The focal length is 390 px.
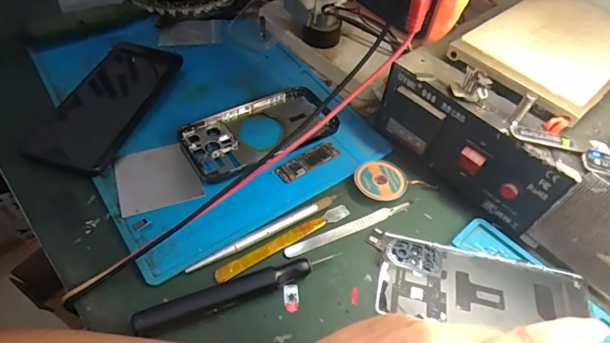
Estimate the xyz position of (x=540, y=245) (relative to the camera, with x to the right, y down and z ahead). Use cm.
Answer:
(18.8, 5.9, 31.3)

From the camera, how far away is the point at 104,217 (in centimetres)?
30.2

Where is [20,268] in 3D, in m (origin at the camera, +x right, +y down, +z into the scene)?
(-0.585, 0.200, 0.808)

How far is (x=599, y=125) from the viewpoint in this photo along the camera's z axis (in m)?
0.297

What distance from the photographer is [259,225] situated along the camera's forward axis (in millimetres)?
312

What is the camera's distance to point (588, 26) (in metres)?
0.353

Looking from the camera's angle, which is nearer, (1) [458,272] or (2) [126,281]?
(2) [126,281]

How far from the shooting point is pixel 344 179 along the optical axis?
0.352m

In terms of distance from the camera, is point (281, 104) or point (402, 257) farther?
point (281, 104)

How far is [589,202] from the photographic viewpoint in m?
0.269

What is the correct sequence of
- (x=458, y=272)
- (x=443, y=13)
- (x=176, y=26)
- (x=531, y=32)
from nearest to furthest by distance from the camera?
(x=443, y=13) → (x=458, y=272) → (x=531, y=32) → (x=176, y=26)

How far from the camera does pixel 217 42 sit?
0.443 meters

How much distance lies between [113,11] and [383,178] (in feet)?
1.144

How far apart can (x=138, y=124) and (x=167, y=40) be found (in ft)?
0.426

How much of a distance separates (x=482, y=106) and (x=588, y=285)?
0.159 metres

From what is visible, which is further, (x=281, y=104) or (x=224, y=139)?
(x=281, y=104)

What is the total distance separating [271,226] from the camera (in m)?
0.309

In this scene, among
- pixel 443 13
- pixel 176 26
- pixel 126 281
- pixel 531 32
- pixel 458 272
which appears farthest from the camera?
pixel 176 26

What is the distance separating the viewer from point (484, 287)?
0.292 m

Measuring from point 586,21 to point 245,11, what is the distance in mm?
345

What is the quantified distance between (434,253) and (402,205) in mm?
51

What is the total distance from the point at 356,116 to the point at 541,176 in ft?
0.578

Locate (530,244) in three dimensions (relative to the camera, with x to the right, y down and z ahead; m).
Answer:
(0.182, 0.059, 0.316)
